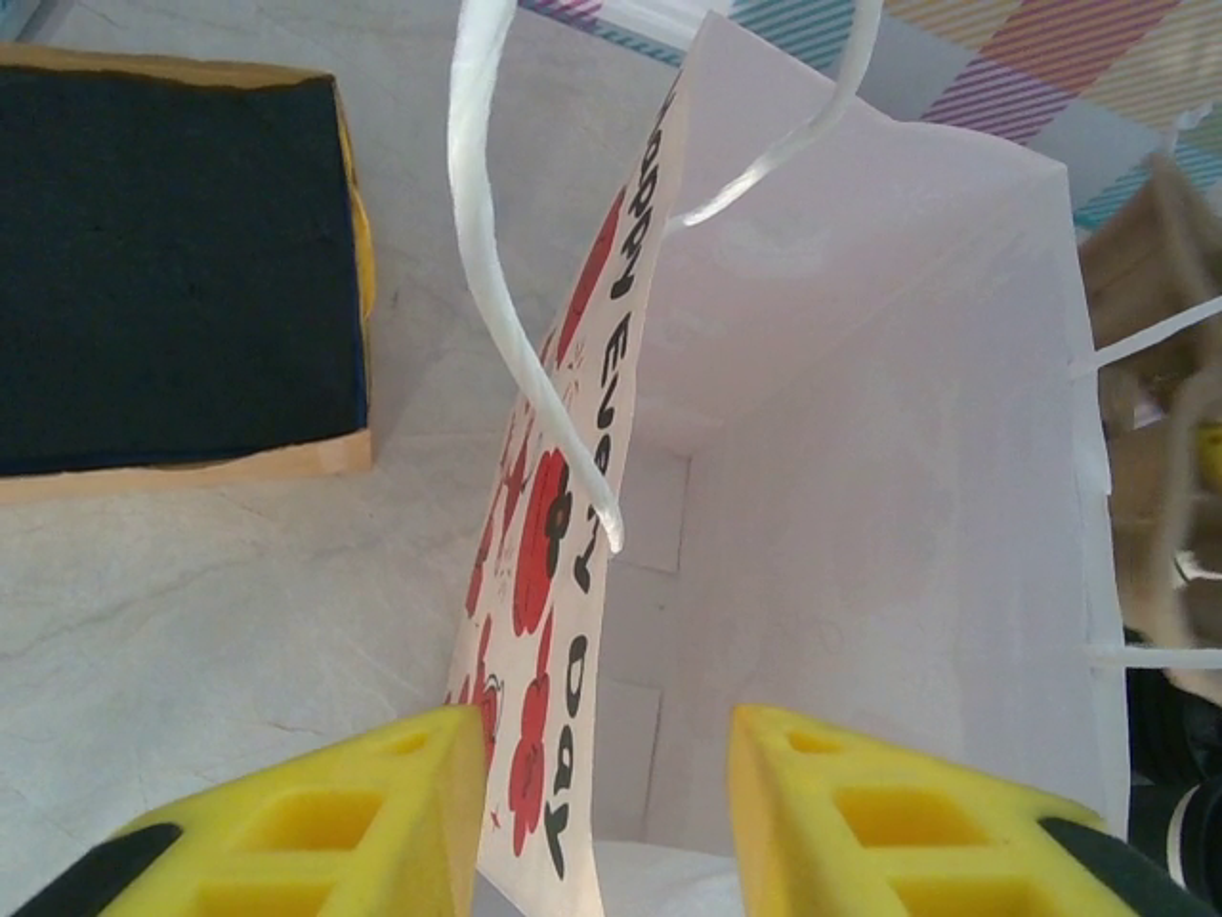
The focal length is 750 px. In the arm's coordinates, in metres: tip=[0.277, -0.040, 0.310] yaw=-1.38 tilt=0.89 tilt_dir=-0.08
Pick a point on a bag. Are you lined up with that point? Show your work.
Bag: pixel (867, 549)
Where the gripper would land if it went straight down: (413, 765)
Error right in the picture ≈ 0.130 m
Error up in the picture ≈ 0.065 m
Picture right, in the arm's axes = (cos(yaw), sin(yaw)) = (cos(-1.38), sin(-1.38)) = (0.190, -0.982)
Picture up, in the arm's axes = (-sin(yaw), cos(yaw)) = (0.982, 0.190)
Move = error right * picture right + error up * picture up = 0.130 * (0.190, -0.982) + 0.065 * (0.982, 0.190) = (0.089, -0.115) m
Target = tip + move = (0.277, -0.040) + (0.089, -0.115) = (0.366, -0.155) m
Distance to move = sqrt(0.089^2 + (-0.115)^2) = 0.145 m
Lined up (within 0.02 m)? 0.145 >= 0.02, so no
